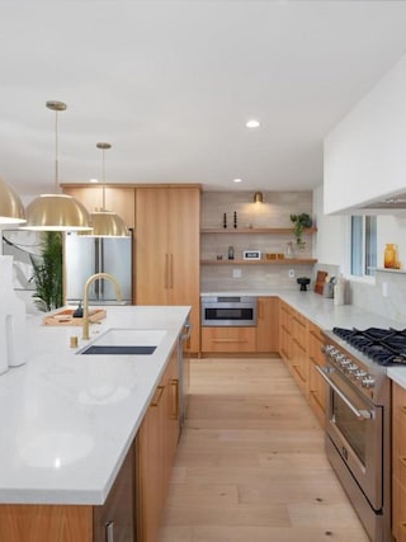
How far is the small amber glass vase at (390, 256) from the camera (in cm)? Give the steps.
Opposite edges: (391, 243), (391, 268)
Actual span ≈ 19.6 cm
Span in pixels = 268 − 243 = 25 px
Focal length ≈ 390 px
Distance = focal length × actual span ÷ span in pixels = 390 × 19.6 ÷ 25 = 305.8 cm
